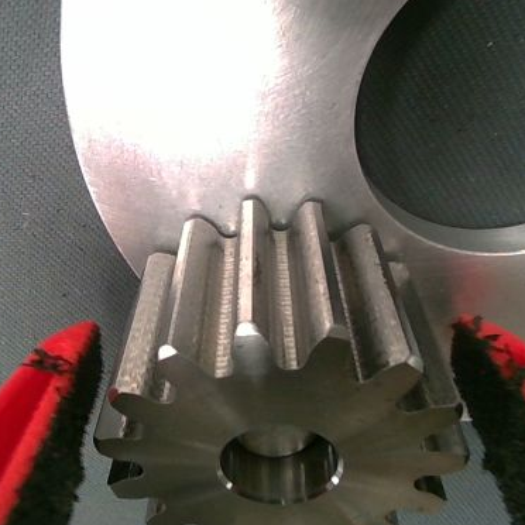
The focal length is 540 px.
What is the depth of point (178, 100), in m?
0.079
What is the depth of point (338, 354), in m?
0.068
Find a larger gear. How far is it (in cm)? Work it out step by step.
Pixel: (280, 404)
Endpoints: (117, 369), (446, 369)
Apparent size = 446 - 117 = 329 px
Real size: about 4.6 cm
Distance = focal length * real size / apparent size = 540 * 4.6 / 329 = 7.6 cm
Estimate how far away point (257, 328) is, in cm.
6.9
